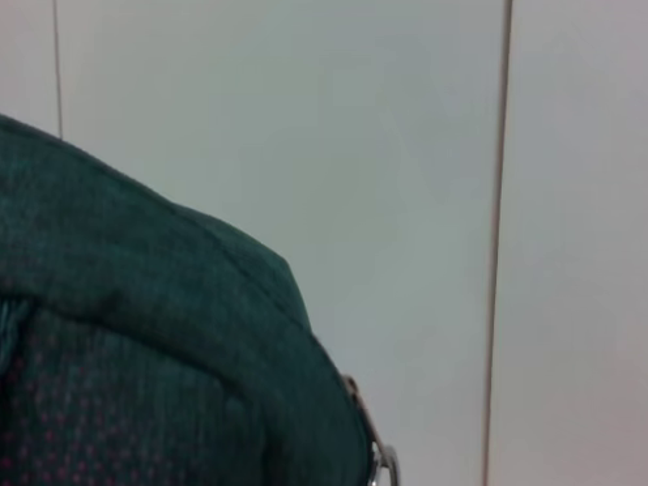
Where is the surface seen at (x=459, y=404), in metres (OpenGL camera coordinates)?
(0.072, -0.085, -0.425)

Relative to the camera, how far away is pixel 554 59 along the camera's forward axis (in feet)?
1.208

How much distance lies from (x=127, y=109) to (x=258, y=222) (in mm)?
133

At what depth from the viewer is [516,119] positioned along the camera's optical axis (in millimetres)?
382

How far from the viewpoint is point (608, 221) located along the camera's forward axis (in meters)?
0.365

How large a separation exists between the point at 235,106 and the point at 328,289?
12.5 centimetres

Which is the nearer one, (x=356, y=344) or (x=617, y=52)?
(x=617, y=52)

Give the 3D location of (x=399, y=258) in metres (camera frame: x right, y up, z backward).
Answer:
(0.041, -0.008, -0.431)

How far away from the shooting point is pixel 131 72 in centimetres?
52.9

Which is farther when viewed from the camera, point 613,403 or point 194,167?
point 194,167

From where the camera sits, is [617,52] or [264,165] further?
[264,165]

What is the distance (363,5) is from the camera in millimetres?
415

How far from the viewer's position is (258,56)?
46.2cm

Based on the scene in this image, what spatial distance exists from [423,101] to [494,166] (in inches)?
1.96

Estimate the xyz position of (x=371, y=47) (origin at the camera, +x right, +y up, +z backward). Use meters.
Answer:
(0.025, 0.103, -0.417)

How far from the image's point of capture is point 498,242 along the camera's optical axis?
1.308 feet

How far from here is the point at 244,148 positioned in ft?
1.573

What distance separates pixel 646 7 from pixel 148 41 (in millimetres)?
308

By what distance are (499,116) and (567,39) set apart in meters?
0.046

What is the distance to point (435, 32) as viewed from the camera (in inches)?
15.57

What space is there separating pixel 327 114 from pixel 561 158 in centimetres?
13.2
